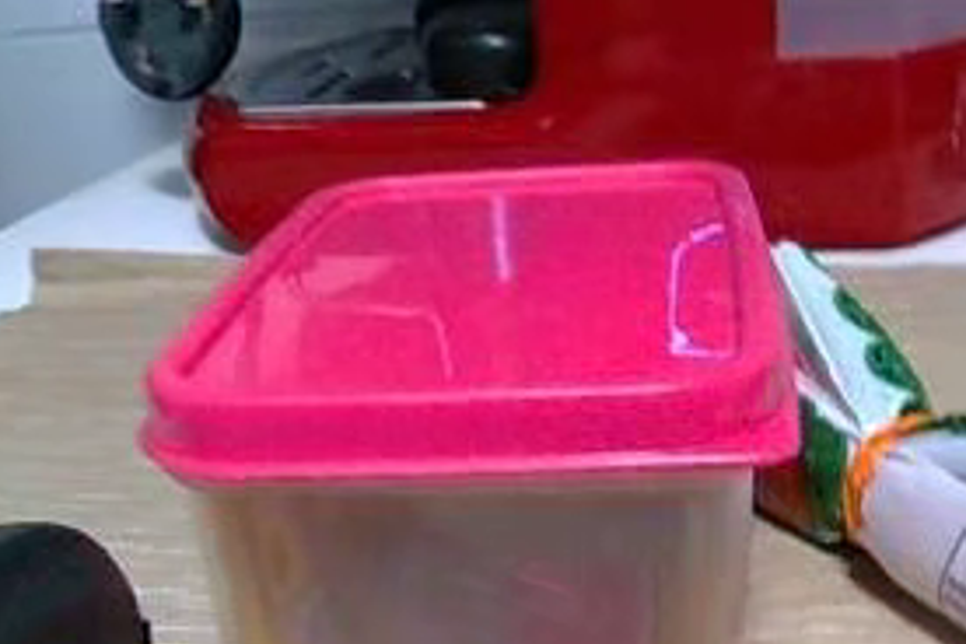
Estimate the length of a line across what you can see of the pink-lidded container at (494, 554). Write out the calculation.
Actual size ≈ 5.4 cm
Opposite edges: (213, 567), (748, 544)
Size in the image = sqrt((748 - 213)^2 + (567 - 544)^2) = 535 px
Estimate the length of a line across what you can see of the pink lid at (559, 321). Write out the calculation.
Actual size ≈ 6.2 cm
Opposite edges: (171, 341), (783, 311)
Size in the image = sqrt((783 - 171)^2 + (341 - 311)^2) = 613 px
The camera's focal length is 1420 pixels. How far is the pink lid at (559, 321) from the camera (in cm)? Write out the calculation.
Depth = focal length * actual size / size in the image = 1420 * 6.2 / 613 = 14.4 cm
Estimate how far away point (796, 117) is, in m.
0.38
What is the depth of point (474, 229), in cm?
18.9
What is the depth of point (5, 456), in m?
0.30
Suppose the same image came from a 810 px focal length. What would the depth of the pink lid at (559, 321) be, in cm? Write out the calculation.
Depth = focal length * actual size / size in the image = 810 * 6.2 / 613 = 8.2 cm
